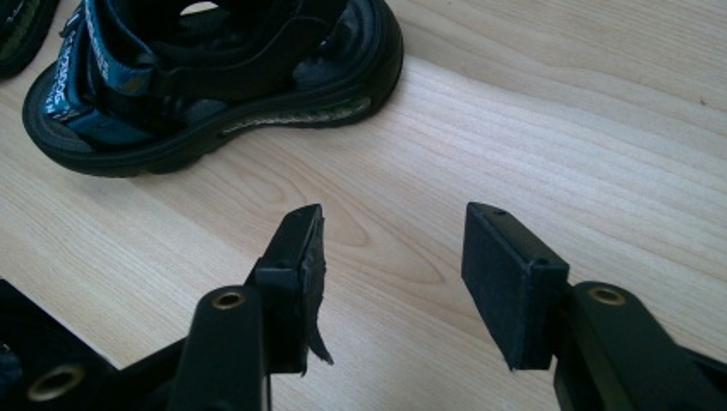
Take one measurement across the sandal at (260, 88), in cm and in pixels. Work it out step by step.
Real size ≈ 17.9 cm
Opposite edges: (31, 88), (393, 88)
Apparent size = 393 - 31 = 362 px
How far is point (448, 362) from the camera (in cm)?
16.5
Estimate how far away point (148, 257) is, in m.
0.199
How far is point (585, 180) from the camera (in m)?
0.173
